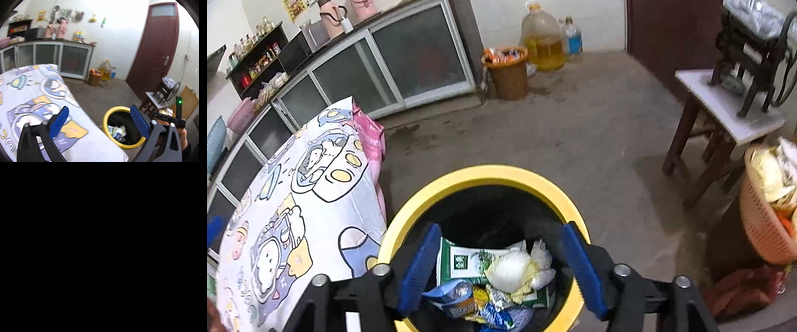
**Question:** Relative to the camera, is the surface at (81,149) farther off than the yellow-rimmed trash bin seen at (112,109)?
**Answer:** Nope.

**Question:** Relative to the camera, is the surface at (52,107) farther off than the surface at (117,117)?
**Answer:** Nope.

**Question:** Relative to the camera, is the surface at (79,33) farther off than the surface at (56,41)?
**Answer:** Yep.

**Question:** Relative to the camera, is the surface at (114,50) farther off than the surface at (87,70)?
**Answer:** Yep.

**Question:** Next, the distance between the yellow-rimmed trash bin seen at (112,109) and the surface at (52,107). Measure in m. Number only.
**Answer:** 0.315

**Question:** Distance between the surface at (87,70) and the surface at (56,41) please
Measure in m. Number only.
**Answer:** 0.746

